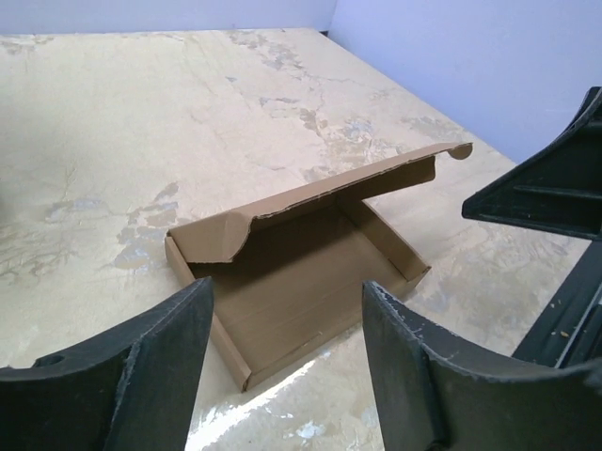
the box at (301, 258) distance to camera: 35cm
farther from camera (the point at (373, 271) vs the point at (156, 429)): the point at (373, 271)
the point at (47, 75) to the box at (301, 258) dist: 40cm
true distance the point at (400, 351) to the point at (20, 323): 27cm
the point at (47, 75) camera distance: 45cm
